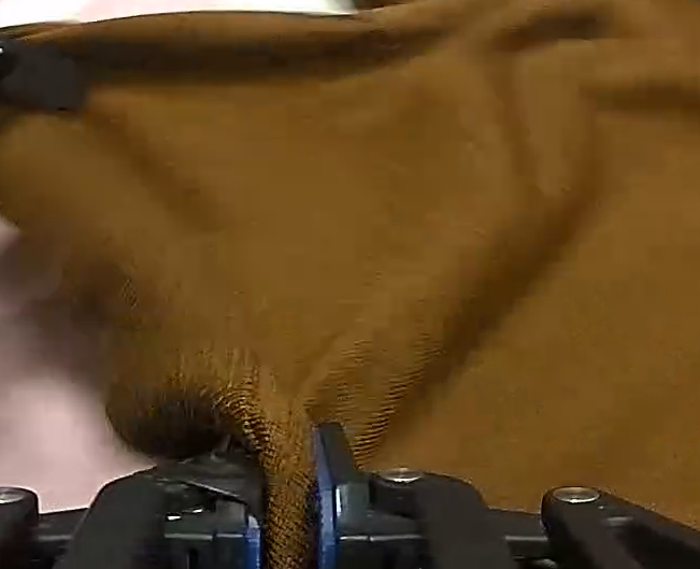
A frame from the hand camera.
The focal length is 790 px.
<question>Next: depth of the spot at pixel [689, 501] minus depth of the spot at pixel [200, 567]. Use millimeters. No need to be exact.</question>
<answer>about 58 mm</answer>
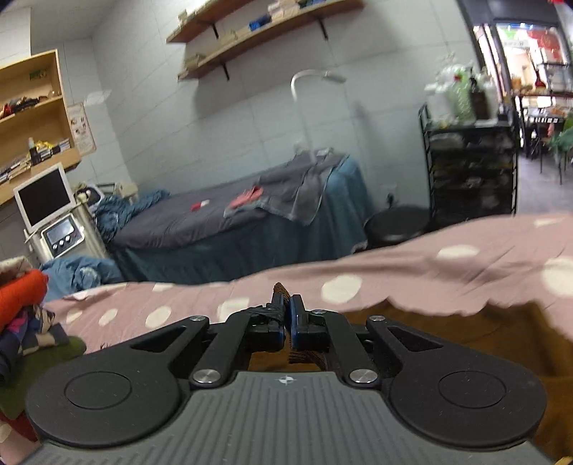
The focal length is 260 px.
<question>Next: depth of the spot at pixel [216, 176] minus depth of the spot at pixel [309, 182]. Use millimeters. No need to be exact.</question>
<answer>about 953 mm</answer>
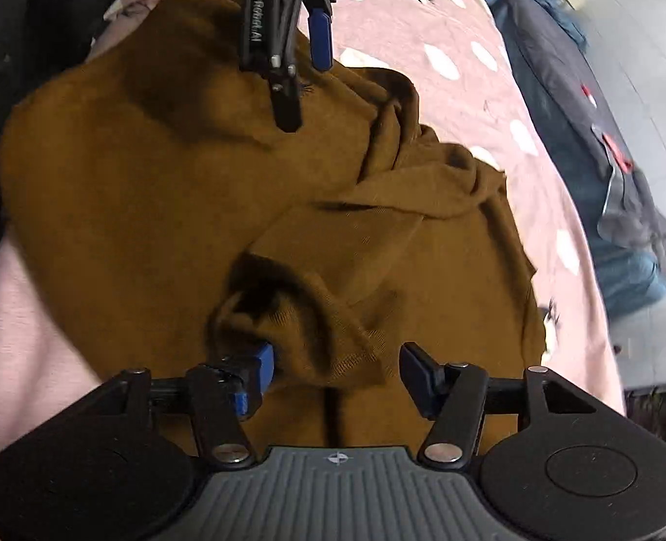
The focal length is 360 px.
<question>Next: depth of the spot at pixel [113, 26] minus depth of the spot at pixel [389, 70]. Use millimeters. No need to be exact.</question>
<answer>about -113 mm</answer>
